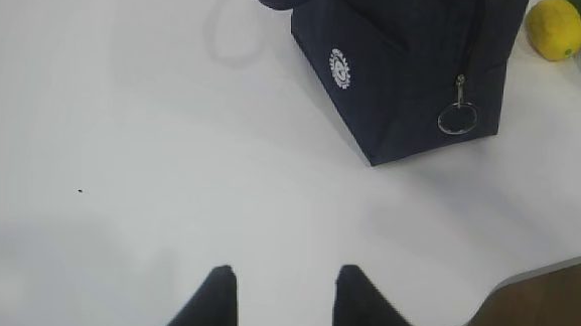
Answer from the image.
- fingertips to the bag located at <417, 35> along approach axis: 246mm
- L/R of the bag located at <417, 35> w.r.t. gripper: right
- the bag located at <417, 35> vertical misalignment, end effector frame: up 37mm
